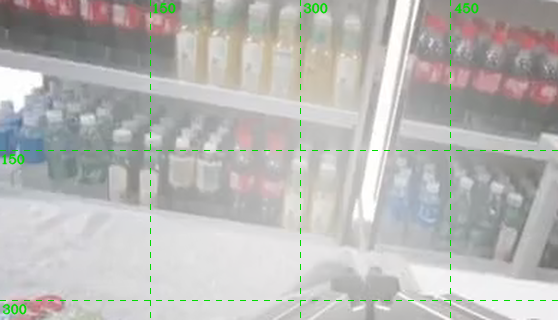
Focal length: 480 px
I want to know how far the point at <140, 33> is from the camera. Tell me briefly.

The point at <140, 33> sits about 1.133 m away.

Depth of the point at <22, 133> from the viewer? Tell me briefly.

It's 1.213 m away.

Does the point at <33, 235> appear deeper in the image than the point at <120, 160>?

No.

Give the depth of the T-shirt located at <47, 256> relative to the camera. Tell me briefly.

Around 0.347 m.

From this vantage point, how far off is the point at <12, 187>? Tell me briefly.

That's 1.262 m.

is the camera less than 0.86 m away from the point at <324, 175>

No.

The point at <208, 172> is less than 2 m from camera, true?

Yes.

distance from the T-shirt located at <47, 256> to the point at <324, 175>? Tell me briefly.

0.860 m

